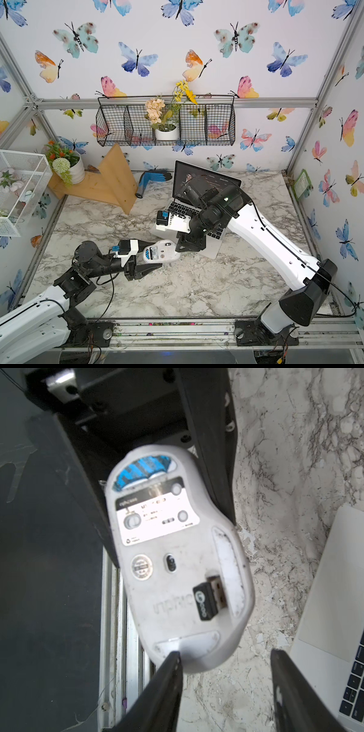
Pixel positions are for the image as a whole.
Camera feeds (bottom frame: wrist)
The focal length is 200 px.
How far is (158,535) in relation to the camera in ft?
0.333

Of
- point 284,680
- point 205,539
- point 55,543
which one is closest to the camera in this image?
point 284,680

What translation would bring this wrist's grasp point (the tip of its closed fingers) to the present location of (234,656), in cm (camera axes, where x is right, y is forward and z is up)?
(6.8, 23.3, -11.4)

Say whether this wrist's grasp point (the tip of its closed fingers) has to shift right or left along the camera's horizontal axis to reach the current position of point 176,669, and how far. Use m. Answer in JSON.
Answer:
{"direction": "left", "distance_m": 0.021}

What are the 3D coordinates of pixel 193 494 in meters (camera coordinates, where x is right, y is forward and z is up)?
(0.006, 0.096, 0.024)

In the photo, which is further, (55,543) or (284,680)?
(55,543)

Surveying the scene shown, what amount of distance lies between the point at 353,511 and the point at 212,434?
331mm

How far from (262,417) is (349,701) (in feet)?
1.540

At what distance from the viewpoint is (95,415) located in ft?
0.386

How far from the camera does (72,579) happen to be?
42.5cm

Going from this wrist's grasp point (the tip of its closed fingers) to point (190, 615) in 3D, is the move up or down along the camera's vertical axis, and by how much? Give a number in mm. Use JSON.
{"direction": "up", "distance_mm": 22}

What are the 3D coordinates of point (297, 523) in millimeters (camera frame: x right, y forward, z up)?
(200, 320, 42)

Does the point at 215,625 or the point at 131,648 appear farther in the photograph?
the point at 131,648

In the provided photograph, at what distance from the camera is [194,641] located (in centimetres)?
9.4

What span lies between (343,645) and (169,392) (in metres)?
0.375

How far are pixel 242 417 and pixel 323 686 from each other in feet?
1.488

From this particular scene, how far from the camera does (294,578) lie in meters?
0.312

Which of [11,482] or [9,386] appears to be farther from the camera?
[9,386]

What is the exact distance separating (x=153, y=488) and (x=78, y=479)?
45mm

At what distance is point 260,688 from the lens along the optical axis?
309 mm

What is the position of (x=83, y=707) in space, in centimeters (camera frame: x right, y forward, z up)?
(-16.3, 39.0, -25.1)

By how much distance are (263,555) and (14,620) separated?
1.551 feet

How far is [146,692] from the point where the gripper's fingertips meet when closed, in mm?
37

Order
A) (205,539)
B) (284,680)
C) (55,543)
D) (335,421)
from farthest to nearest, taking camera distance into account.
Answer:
(55,543), (335,421), (205,539), (284,680)

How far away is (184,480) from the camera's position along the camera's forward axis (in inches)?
3.82

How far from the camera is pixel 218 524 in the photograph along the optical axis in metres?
0.092

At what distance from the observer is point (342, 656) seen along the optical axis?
0.274m
